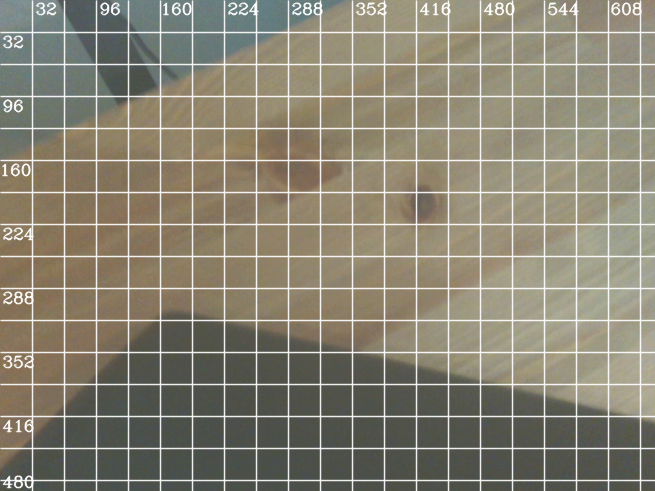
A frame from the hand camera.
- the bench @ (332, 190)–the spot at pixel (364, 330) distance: 70 millimetres
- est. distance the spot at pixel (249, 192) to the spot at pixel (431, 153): 91 millimetres
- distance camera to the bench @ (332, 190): 334 millimetres
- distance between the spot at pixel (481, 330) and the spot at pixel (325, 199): 94 millimetres
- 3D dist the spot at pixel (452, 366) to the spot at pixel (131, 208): 163 millimetres
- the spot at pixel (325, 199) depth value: 332 millimetres
